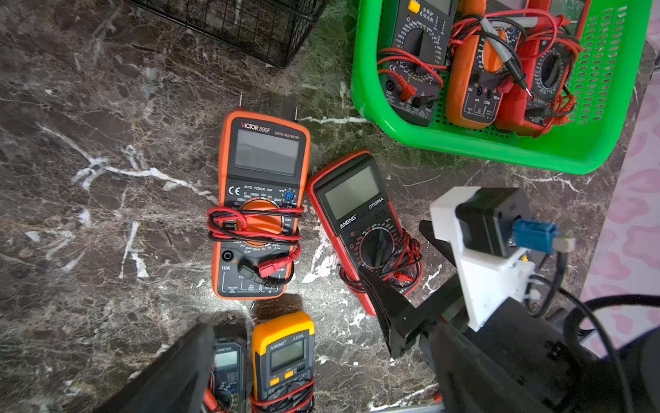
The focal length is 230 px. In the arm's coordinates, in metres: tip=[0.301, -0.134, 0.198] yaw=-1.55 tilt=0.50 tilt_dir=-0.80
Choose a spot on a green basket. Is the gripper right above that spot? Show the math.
Green basket: at (464, 146)
Spot straight below the gripper: (271, 244)
Gap right in the picture ≈ 0.169 m
Gap up in the picture ≈ 0.085 m
Picture right, in the arm's axes = (cos(yaw), sin(yaw)) = (cos(-1.55), sin(-1.55)) = (0.021, -1.000)
Picture up, in the arm's axes = (-sin(yaw), cos(yaw)) = (1.000, 0.021)
Move = gap right × picture right + gap up × picture up = 0.169 × (0.021, -1.000) + 0.085 × (1.000, 0.021) = (0.089, -0.167) m
Goal = tip + move = (0.301, -0.134) + (0.089, -0.167) = (0.390, -0.301) m
Distance to move = √(0.089² + (-0.167)²) = 0.189 m
Lined up (within 0.02 m)? 0.189 ≥ 0.02, so no
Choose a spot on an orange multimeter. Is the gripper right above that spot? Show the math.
Orange multimeter: at (260, 200)
Spot straight below the gripper: (271, 244)
Gap right in the picture ≈ -0.007 m
Gap up in the picture ≈ 0.039 m
Picture right, in the arm's axes = (cos(yaw), sin(yaw)) = (cos(-1.55), sin(-1.55)) = (0.021, -1.000)
Picture up, in the arm's axes = (-sin(yaw), cos(yaw)) = (1.000, 0.021)
Move = gap right × picture right + gap up × picture up = -0.007 × (0.021, -1.000) + 0.039 × (1.000, 0.021) = (0.039, 0.008) m
Goal = tip + move = (0.301, -0.134) + (0.039, 0.008) = (0.340, -0.126) m
Distance to move = √(0.039² + 0.008²) = 0.040 m
Lined up (within 0.02 m)? 0.040 ≥ 0.02, so no
